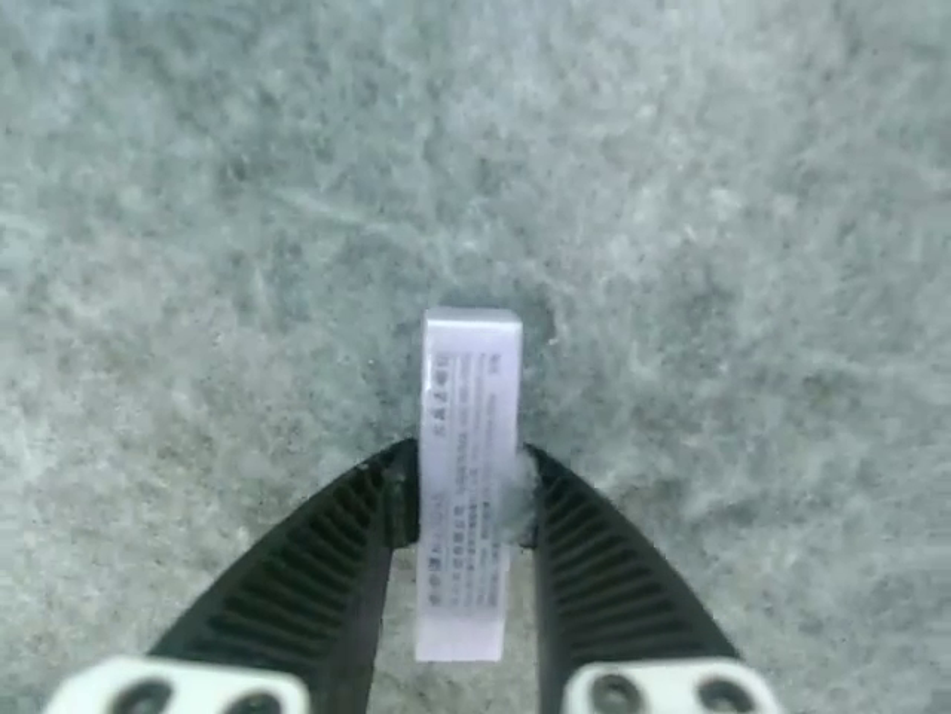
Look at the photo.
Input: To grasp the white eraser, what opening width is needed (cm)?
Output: about 1.5 cm
